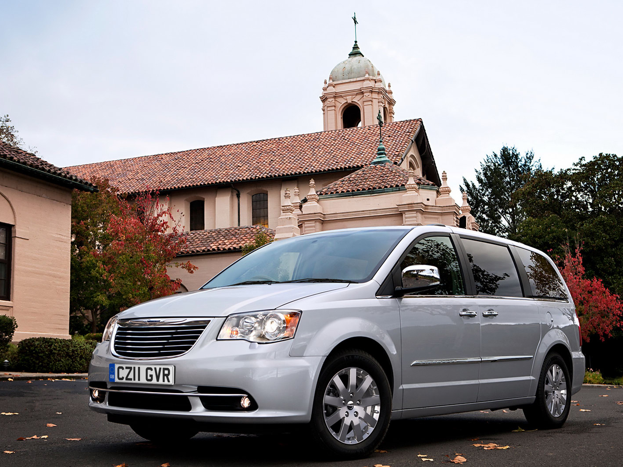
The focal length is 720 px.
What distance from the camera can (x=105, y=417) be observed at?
8.46m

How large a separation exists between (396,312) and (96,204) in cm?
2765

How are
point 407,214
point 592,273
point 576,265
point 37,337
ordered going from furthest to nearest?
point 592,273 > point 576,265 > point 407,214 > point 37,337

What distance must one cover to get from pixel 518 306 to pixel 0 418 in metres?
5.78

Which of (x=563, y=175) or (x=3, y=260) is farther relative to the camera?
(x=563, y=175)

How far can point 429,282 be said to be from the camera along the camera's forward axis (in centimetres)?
586

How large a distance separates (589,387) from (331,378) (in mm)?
16978

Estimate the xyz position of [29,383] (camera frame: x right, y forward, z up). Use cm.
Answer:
(-507, 1291, -271)

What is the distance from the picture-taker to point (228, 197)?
38.8 meters

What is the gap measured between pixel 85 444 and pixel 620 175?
41938 millimetres

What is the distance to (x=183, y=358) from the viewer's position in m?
4.96

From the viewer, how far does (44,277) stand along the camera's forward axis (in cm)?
2063

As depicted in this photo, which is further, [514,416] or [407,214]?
[407,214]

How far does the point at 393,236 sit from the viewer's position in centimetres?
637

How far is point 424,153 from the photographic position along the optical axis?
1569 inches

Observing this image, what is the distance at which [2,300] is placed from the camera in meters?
19.0

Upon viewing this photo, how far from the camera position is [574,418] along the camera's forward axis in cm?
897

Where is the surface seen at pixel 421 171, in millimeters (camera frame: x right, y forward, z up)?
(6178, 40333, 3445)

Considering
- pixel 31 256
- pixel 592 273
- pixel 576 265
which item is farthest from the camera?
pixel 592 273

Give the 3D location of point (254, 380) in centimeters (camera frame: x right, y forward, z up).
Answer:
(-38, 481, -98)

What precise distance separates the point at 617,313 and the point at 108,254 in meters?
21.7

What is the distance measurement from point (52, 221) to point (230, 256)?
12.5 m

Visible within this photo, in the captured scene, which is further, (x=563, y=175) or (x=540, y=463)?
(x=563, y=175)
